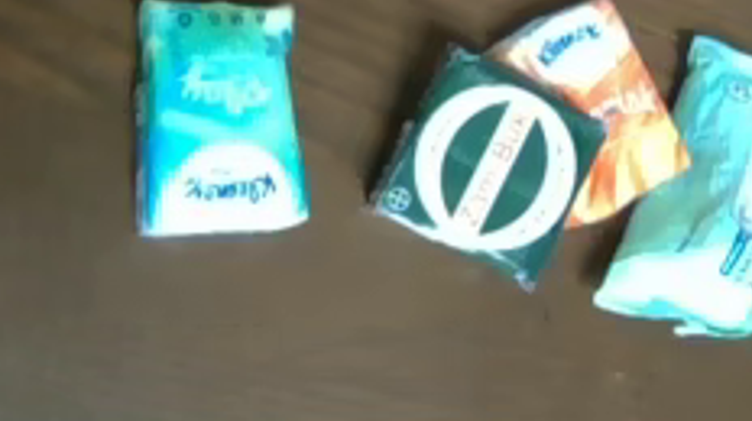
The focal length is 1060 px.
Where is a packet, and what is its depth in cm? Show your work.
Pixel: (575, 53)
Edges: (549, 18), (633, 200)
Span in the image = √((633 − 549)² + (200 − 18)²) = 200 px
Actual span ≈ 7.3 cm
Distance from the camera = focal length × actual span / span in the image = 1060 × 7.3 / 200 = 38.7 cm
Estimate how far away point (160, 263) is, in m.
0.349
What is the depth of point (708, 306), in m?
0.381
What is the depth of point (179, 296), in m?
0.349
